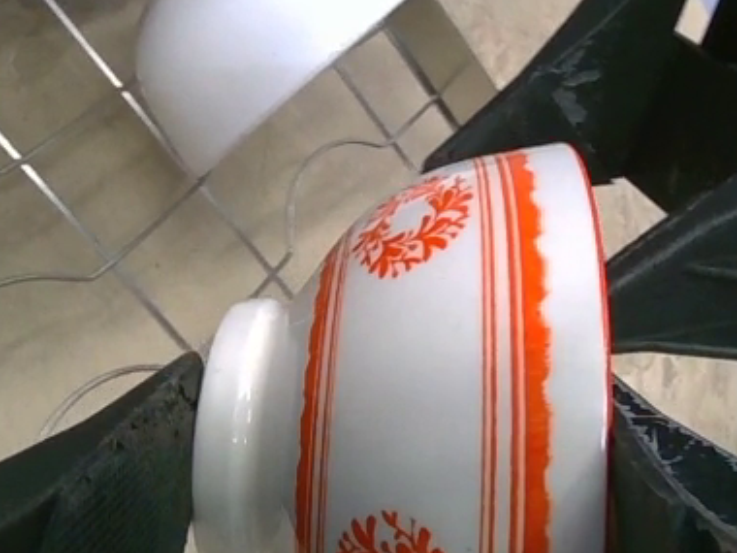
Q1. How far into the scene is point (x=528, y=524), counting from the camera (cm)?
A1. Maybe 10.1 centimeters.

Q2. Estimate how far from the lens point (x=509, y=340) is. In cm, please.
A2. Roughly 10.7 centimeters from the viewpoint.

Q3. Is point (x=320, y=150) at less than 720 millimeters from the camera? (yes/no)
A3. Yes.

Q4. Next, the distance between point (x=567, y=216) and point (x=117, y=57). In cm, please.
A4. ~24.2 centimeters

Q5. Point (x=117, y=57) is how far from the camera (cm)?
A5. Approximately 31.3 centimeters.

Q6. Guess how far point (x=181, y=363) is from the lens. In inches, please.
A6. Approximately 5.6 inches.

